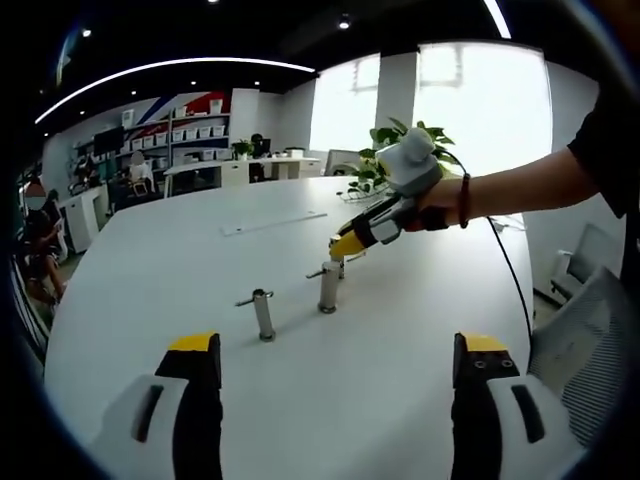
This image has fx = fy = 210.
[request] What's the depth of the spot at pixel (357, 414) in this frame, in cm? Return JSON.
[reply] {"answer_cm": 13.7}
[request] camera to the spot at pixel (245, 220) distance pls
In cm, please. Return JSON.
[reply] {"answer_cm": 52.4}
[request] Please verify whether the lens is less than 400 cm from the spot at pixel (348, 168). Return JSON.
[reply] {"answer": true}
